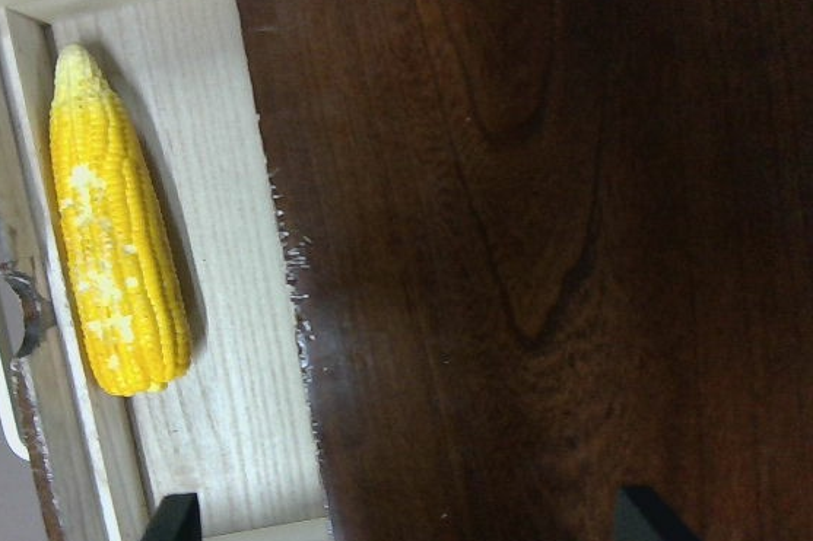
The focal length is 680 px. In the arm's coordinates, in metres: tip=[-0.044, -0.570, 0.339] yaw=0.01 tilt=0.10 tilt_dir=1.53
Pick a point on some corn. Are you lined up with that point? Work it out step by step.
Corn: at (117, 251)
Going straight down, the gripper lands at: (380, 391)
Offset right in the picture ~ -0.125 m
Offset up in the picture ~ 0.063 m
Picture right, in the arm's axes = (cos(yaw), sin(yaw)) = (cos(0.01), sin(0.01)) = (1.000, 0.010)
Picture up, in the arm's axes = (-sin(yaw), cos(yaw)) = (-0.010, 1.000)
Move = offset right * picture right + offset up * picture up = -0.125 * (1.000, 0.010) + 0.063 * (-0.010, 1.000) = (-0.126, 0.062) m
Target = tip + move = (-0.044, -0.570) + (-0.126, 0.062) = (-0.170, -0.508) m
Length of the move = sqrt((-0.126)**2 + 0.062**2) = 0.140 m
Lined up (within 0.02 m)? 0.140 >= 0.02, so no
